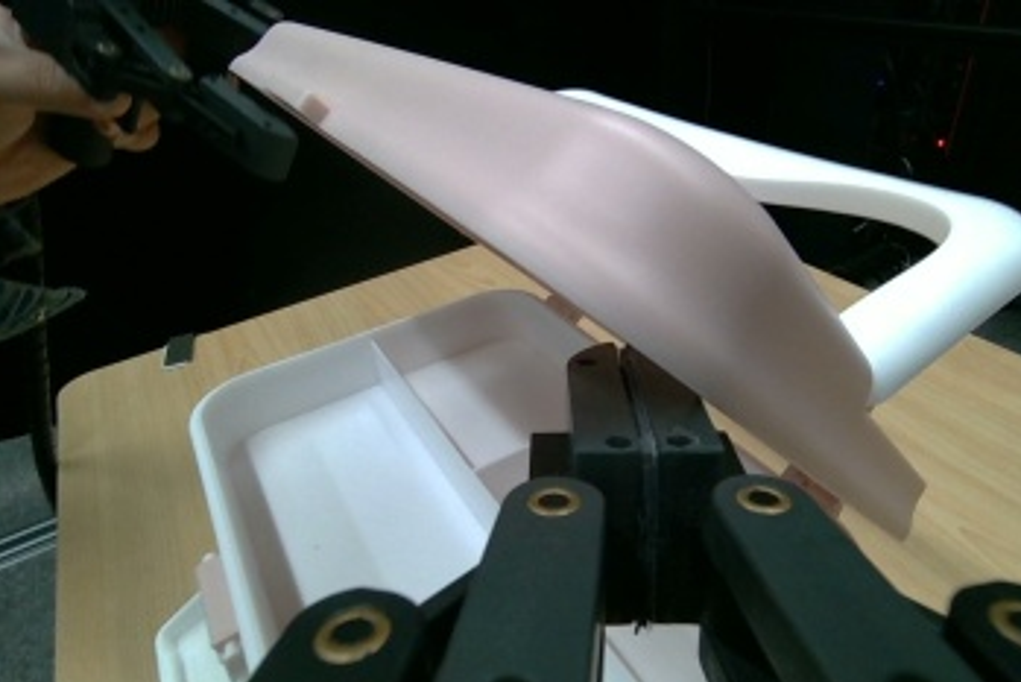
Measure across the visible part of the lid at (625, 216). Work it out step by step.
Real size ≈ 2.4 cm
Edges: (568, 300), (678, 141)
Size in pixels = √((678 - 568)² + (300 - 141)²) = 193 px
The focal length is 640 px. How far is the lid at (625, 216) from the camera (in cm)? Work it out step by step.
Depth = focal length · real size / size in pixels = 640 · 2.4 / 193 = 8.0 cm
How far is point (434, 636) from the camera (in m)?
0.06
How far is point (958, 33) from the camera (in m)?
1.04
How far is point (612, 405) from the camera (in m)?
0.09
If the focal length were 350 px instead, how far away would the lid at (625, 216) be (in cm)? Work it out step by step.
Depth = focal length · real size / size in pixels = 350 · 2.4 / 193 = 4.4 cm
